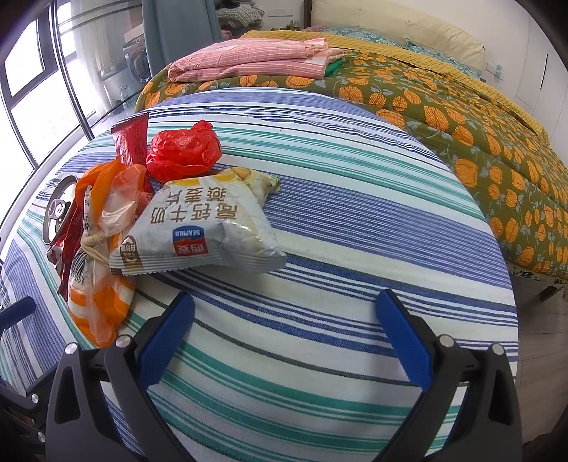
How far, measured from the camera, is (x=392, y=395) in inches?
3.11

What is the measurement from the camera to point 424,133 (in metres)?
0.258

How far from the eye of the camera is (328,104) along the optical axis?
263 mm

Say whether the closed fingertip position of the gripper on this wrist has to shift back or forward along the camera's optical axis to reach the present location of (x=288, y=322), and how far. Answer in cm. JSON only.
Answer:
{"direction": "back", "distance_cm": 2.3}

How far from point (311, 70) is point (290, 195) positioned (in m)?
0.292

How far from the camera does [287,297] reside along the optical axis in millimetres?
114

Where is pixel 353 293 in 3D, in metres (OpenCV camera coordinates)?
(0.039, 0.032, 0.114)

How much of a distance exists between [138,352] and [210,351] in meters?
0.044

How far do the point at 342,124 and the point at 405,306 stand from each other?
0.677 ft

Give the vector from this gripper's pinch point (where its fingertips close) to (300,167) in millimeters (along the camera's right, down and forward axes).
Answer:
(14, -94, 47)

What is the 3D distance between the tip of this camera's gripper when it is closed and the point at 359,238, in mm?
59

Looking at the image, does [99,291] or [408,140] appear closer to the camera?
[99,291]

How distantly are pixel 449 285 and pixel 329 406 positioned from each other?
10.6 centimetres

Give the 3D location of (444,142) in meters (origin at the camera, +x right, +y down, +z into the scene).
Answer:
(0.256, -0.148, 0.251)

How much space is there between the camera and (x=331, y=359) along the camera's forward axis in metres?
0.094

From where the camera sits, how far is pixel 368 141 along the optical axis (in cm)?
20.3

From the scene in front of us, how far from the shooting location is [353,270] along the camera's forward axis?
122mm

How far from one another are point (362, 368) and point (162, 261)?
0.364ft

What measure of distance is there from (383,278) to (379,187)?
0.081m

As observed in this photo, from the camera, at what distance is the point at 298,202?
153mm

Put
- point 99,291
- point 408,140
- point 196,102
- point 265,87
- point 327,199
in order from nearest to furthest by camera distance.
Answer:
point 99,291 → point 327,199 → point 408,140 → point 196,102 → point 265,87

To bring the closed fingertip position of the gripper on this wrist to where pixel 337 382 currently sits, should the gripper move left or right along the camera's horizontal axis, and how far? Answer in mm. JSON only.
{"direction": "right", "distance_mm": 25}

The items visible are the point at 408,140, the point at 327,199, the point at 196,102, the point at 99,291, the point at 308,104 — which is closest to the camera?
the point at 99,291

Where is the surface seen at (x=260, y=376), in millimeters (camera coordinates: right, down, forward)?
(-11, 68, 90)

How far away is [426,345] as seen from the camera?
0.061 metres

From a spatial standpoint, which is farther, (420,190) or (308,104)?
(308,104)

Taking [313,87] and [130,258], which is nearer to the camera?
[130,258]
